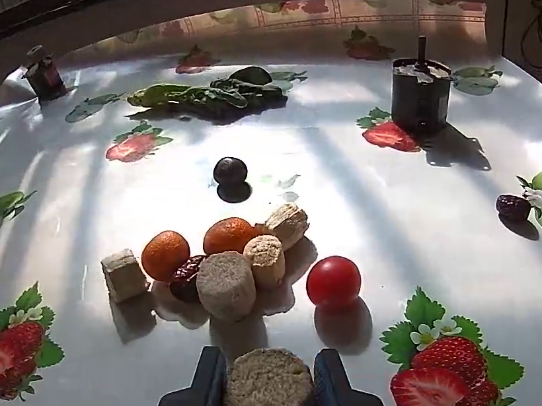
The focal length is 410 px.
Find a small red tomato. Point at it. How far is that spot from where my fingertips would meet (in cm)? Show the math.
Where the fingertips would meet: at (268, 364), depth ≈ 12.9 cm
Small red tomato: at (332, 284), depth ≈ 20.8 cm
Ahead = object depth - fingertip depth = 20.8 - 12.9 = 7.9 cm
Right of the fingertips ≈ 3.3 cm
Down from the fingertips ≈ -2.0 cm
Total distance = √(ahead² + right² + down²) = √(7.9² + 3.3² + (-2.0)²) = 8.8 cm
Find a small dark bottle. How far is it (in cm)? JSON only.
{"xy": [420, 82], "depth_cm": 32.2}
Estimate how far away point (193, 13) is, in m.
1.089
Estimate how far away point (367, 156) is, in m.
0.331
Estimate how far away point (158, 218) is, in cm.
30.0
